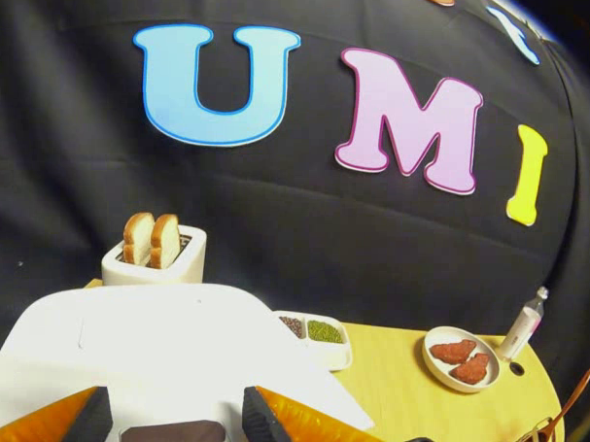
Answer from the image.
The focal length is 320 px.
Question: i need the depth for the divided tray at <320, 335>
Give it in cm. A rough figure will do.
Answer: 53 centimeters

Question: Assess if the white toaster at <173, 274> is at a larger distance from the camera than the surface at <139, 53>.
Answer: no

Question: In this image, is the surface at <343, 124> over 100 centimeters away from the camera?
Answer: no

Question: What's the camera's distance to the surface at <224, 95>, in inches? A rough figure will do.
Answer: 22 inches

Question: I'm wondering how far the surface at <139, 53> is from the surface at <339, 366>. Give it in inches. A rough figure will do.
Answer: 30 inches

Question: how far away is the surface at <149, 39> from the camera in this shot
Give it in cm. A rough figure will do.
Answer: 49 centimeters

